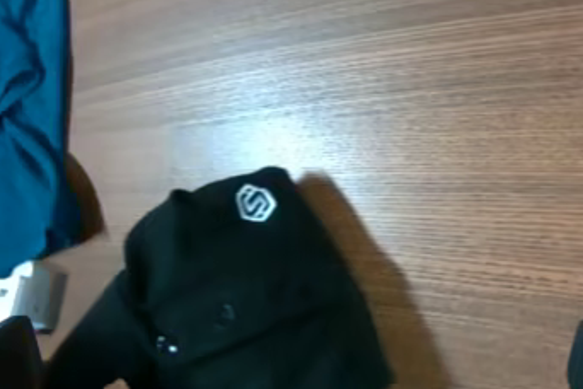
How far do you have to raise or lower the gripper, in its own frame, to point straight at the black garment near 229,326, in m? down by 0.117 m
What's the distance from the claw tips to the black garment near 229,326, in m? 0.180 m
